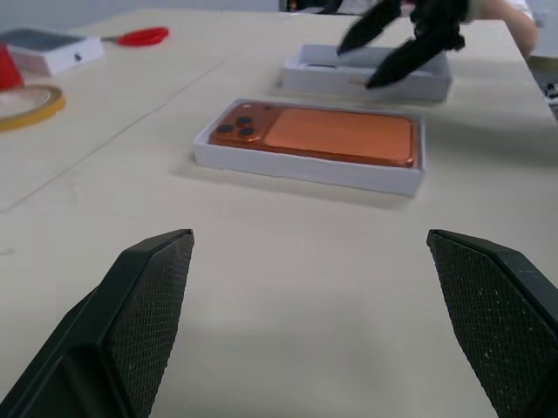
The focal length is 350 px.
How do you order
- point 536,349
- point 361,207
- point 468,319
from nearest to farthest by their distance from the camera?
point 536,349 → point 468,319 → point 361,207

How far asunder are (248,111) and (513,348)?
10.84 inches

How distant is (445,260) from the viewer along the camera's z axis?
0.093m

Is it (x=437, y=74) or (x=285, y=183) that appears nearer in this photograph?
(x=285, y=183)

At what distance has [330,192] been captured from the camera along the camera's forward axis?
249 mm

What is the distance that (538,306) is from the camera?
0.199 ft

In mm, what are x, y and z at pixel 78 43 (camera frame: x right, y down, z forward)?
(-292, -245, 496)

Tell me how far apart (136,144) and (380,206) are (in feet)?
0.723

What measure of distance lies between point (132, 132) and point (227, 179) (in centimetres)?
13.1

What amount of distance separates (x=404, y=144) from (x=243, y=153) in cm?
12.1

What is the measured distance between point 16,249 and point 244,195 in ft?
0.491

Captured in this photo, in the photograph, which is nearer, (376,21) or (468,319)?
(468,319)

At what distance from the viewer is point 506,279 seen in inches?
2.69

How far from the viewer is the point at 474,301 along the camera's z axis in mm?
79

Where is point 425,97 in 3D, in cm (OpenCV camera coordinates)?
(15.3, -12.0, 35.9)

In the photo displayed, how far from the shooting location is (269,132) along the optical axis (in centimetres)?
27.7

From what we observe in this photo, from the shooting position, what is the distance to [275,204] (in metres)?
0.240

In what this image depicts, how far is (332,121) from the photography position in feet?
0.954

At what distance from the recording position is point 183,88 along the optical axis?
412 millimetres

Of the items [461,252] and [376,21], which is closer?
[461,252]

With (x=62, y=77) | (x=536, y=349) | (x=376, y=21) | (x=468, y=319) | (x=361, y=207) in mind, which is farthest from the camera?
(x=62, y=77)

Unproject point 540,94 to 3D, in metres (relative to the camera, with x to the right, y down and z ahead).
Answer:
(0.277, -0.125, 0.363)

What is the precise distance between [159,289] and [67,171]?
260 mm
